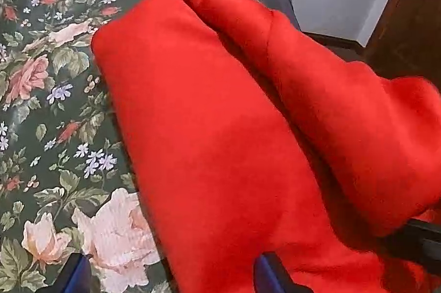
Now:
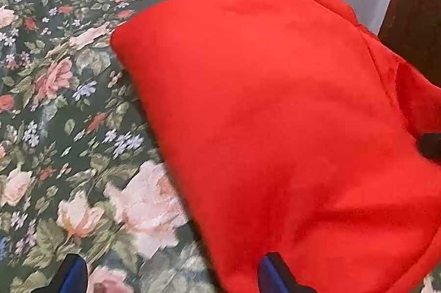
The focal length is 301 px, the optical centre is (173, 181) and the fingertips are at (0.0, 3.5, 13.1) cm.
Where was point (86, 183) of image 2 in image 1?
[54, 204]
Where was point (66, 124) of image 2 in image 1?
[37, 129]
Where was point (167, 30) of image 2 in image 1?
[152, 34]
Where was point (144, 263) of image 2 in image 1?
out of view
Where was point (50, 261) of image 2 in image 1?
[13, 285]
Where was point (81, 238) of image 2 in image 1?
[47, 265]
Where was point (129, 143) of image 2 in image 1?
[102, 163]
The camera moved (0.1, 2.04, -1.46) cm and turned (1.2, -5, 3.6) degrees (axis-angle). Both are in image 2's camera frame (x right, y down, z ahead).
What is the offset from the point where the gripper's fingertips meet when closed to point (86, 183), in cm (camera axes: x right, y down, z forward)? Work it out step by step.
Same point in image 1: (54, 204)
Lens distortion: small
Corrected for the turn = (54, 204) rotated by (-1.2, 5, -3.6) degrees = (85, 216)
Parallax in y = 216 - 183 = 33 px
Pixels from centre = 216 - 181 = 35 px
Depth = (focal length · move down - pixels from centre · move ahead) / parallax = (301 · 2.04 - 35 · (-1.46)) / 33 = (614.04 - (-51.1)) / 33 = 665.14 / 33 = 20.2 cm
Right of the camera ≈ -6.0 cm
Down from the camera ≈ 0.1 cm
From the fingertips = (right, down, depth) - fingertips = (-6.0, 0.1, 20.2) - (0.0, 3.5, 13.1) = (-6.0, -3.4, 7.1) cm
Between the fingers? no
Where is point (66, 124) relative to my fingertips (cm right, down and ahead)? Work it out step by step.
Same point in image 1: (37, 129)
Lens distortion: large, but it mostly cancels out here
Corrected for the turn = (37, 129) rotated by (-1.2, 5, -3.6) degrees = (65, 145)
Parallax in y = 145 - 124 = 21 px
Pixels from centre = 145 - 181 = -36 px
Depth = (focal length · move down - pixels from centre · move ahead) / parallax = (301 · 2.04 - (-36) · (-1.46)) / 21 = (614.04 - 52.56) / 21 = 561.48 / 21 = 26.7 cm
Right of the camera ≈ -10.1 cm
Down from the camera ≈ -5.4 cm
From the fingertips = (right, down, depth) - fingertips = (-10.1, -5.4, 26.7) - (0.0, 3.5, 13.1) = (-10.1, -8.9, 13.6) cm
Between the fingers? no
